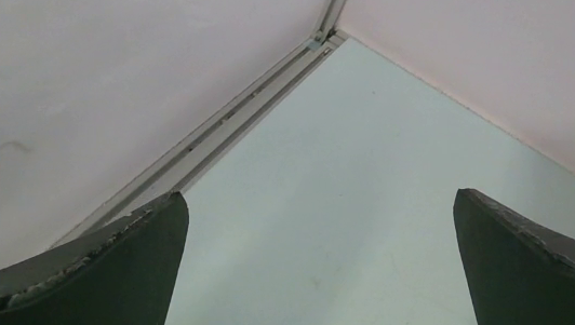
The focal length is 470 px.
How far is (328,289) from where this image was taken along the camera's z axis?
0.489 meters

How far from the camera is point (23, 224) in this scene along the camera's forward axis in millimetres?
428

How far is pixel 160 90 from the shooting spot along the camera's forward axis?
1.627 feet

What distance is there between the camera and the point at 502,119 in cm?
79.2

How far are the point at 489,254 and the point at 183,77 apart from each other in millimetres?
451

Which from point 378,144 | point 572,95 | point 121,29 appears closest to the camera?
point 121,29

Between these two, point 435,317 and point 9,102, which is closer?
point 9,102

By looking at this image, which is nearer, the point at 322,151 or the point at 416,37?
the point at 322,151

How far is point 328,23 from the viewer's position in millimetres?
851

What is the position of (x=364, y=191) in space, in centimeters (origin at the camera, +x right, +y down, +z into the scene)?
(10.0, 3.7, 59.3)

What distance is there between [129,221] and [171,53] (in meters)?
0.383

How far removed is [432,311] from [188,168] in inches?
12.91

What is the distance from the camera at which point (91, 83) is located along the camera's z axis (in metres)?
0.393

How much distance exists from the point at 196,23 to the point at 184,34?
18 mm

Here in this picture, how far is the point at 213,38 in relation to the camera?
53.1cm

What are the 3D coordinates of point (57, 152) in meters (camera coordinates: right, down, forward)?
(-0.194, -0.009, 0.410)

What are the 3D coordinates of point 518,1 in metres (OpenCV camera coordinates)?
(0.356, -0.249, 0.680)

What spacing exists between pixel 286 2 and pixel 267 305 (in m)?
0.416

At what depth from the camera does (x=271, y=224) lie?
1.710ft

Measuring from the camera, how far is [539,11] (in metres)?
0.672

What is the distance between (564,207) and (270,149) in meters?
0.474

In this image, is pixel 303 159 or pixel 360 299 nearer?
pixel 360 299

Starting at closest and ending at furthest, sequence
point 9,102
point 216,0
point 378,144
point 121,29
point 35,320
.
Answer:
1. point 35,320
2. point 9,102
3. point 121,29
4. point 216,0
5. point 378,144
